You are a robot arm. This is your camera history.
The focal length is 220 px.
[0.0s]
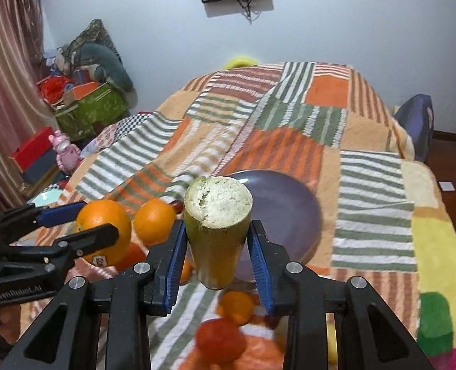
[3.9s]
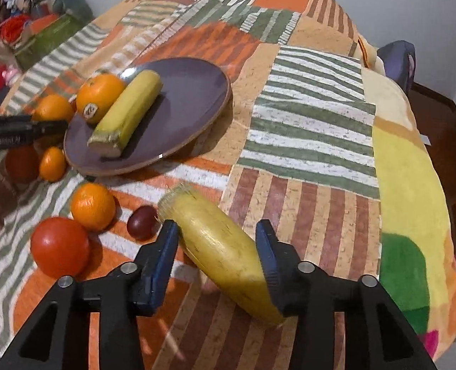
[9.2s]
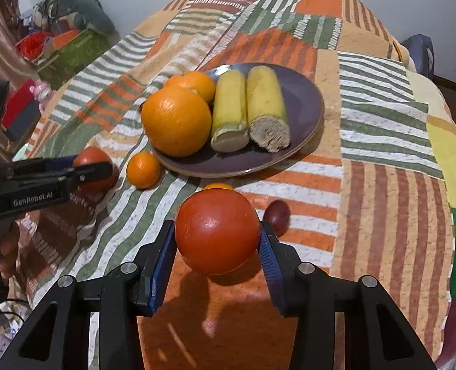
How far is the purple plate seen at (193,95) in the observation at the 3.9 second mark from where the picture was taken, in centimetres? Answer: ~21.5 centimetres
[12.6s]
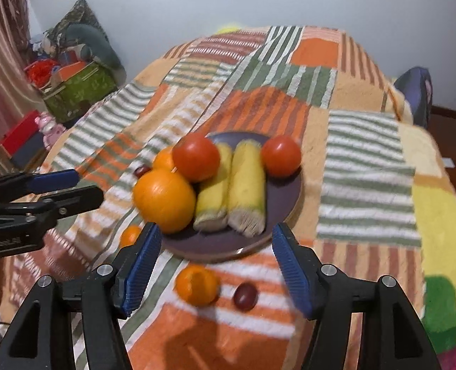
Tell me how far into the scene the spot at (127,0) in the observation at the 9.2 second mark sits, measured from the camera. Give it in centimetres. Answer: ~97.8 centimetres
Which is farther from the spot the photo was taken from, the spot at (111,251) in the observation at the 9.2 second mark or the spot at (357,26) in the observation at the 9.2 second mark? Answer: the spot at (357,26) in the observation at the 9.2 second mark
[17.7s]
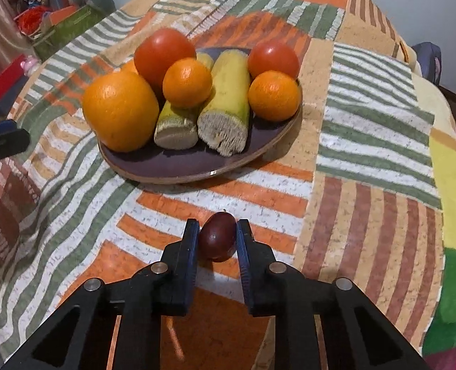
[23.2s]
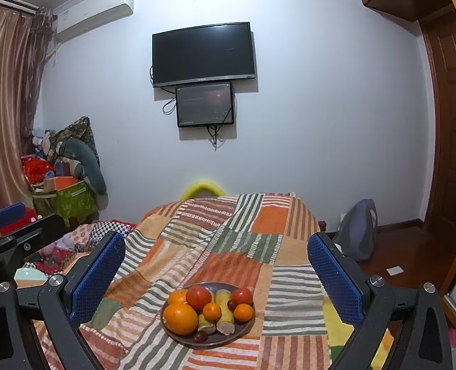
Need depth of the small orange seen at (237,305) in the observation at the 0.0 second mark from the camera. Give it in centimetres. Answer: ~19.4 centimetres
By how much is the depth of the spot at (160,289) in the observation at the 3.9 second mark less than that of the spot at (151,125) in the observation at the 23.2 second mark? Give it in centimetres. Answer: 146.9 centimetres
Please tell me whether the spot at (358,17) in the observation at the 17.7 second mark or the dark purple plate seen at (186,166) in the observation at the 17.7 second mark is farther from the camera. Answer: the spot at (358,17) in the observation at the 17.7 second mark
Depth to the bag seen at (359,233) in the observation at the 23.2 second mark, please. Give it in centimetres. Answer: ~132.7 centimetres
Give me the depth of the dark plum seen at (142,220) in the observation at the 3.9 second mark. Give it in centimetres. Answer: ~14.1 centimetres
